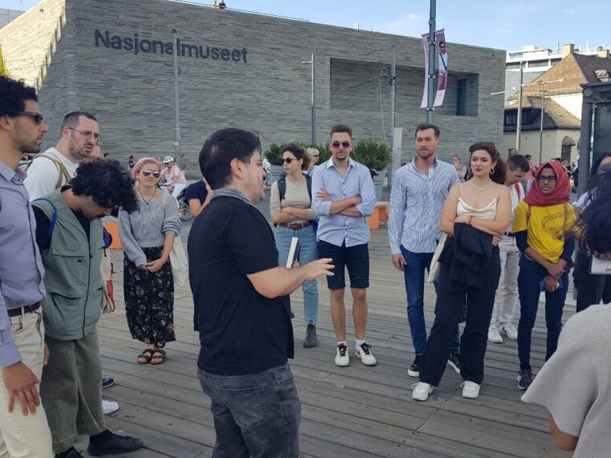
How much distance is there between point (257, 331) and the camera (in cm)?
217

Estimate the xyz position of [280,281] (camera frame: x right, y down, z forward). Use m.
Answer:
(-0.09, 0.19, 2.09)

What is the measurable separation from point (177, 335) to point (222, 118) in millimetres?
25031

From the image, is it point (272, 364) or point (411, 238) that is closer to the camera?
point (272, 364)

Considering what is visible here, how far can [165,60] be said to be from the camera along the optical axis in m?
27.9

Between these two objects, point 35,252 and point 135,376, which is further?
point 135,376

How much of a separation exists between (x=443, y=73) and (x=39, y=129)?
47.4 ft

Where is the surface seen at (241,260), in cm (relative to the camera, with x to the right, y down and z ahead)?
(-24, 12, 210)

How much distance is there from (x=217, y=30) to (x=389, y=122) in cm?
1214

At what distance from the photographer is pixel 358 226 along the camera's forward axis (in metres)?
4.81

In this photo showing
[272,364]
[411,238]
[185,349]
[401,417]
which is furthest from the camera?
[185,349]

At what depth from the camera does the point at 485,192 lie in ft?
13.2

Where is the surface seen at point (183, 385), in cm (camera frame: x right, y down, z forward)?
(-96, 123, 446)

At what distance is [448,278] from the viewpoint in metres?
4.00

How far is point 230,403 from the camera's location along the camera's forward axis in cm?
218

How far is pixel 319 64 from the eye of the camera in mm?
32430

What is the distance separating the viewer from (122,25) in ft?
86.6

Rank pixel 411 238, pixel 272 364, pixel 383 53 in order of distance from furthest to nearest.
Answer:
pixel 383 53 > pixel 411 238 > pixel 272 364

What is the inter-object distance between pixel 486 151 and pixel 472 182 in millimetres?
244

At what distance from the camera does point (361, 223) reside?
4.84m

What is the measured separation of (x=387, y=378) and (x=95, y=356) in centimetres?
226

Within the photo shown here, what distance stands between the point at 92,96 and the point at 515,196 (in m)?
24.0

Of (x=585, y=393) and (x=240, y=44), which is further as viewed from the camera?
(x=240, y=44)
